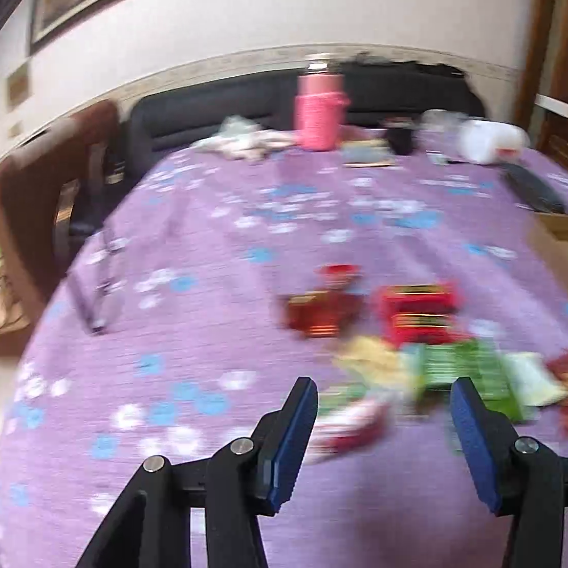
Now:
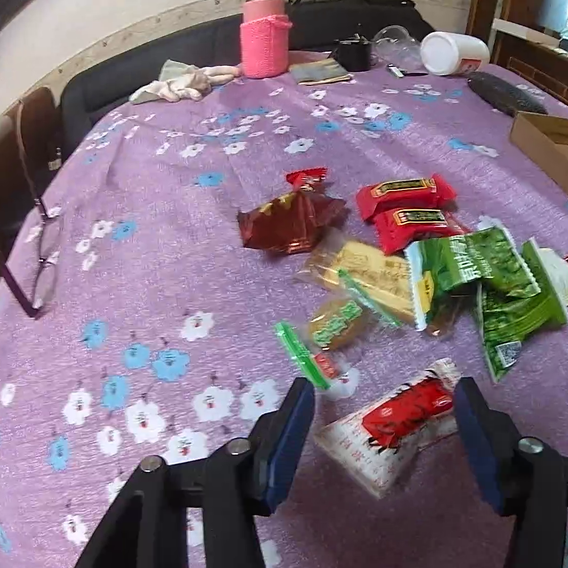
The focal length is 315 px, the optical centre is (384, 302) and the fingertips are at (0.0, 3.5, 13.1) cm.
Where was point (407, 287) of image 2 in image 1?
[404, 379]
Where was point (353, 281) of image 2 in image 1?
[362, 369]
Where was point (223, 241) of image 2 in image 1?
[265, 315]
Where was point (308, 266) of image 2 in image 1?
[331, 350]
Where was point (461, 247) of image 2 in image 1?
[449, 355]
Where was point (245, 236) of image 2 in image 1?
[284, 315]
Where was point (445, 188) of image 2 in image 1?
[455, 292]
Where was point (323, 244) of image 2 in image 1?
[345, 335]
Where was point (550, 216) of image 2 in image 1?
[542, 322]
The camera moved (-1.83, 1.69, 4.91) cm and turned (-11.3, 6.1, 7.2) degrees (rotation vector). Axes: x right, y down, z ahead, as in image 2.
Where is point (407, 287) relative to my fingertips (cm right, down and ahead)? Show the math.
Match in image 1: (404, 379)
Lens distortion: small
Without the rotation = (404, 379) rotated by (11.3, -6.1, -7.2) degrees = (376, 314)
Shift in x = 376 - 407 = -31 px
Pixels from centre = 376 - 384 = -8 px
Depth = (focal length * move right - pixels from centre * move ahead) / shift = (315 * (-1.83) - (-8) * 4.91) / (-31) = (-576.45 - (-39.28)) / (-31) = -537.17 / (-31) = 17.3 cm
Right of the camera = (x - centre x) * depth / focal length = (407 - 384) * 17.3 / 315 = 1.3 cm
Down from the camera = (y - centre y) * depth / focal length = (287 - 302) * 17.3 / 315 = -0.8 cm
Offset = (right, down, depth) - fingertips = (1.3, -0.8, 17.3) - (0.0, 3.5, 13.1) = (1.3, -4.3, 4.2) cm
If I closed now, would that point be between the fingertips? no
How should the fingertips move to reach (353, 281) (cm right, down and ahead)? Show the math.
Match in image 1: (362, 369)
Lens distortion: small
Without the rotation = (362, 369) rotated by (11.3, -6.1, -7.2) degrees = (333, 311)
Shift in y = 311 - 281 = 30 px
Pixels from centre = 311 - 302 = 9 px
Depth = (focal length * move down - pixels from centre * move ahead) / shift = (315 * 1.69 - 9 * 4.91) / 30 = (532.35 - 44.19) / 30 = 488.16 / 30 = 16.3 cm
Right of the camera = (x - centre x) * depth / focal length = (353 - 384) * 16.3 / 315 = -1.6 cm
Down from the camera = (y - centre y) * depth / focal length = (281 - 302) * 16.3 / 315 = -1.1 cm
Offset = (right, down, depth) - fingertips = (-1.6, -1.1, 16.3) - (0.0, 3.5, 13.1) = (-1.6, -4.6, 3.2) cm
If I closed now, would that point be between the fingertips? no
